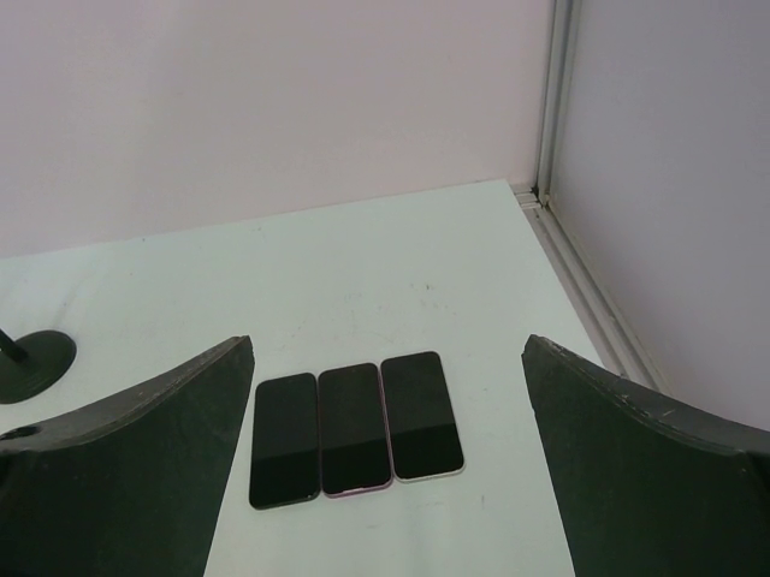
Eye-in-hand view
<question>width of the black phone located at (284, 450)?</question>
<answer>7.0 cm.</answer>
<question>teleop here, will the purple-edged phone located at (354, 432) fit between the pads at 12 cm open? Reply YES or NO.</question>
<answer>YES.</answer>
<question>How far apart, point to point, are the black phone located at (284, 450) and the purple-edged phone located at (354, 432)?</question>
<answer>7.4 cm.</answer>
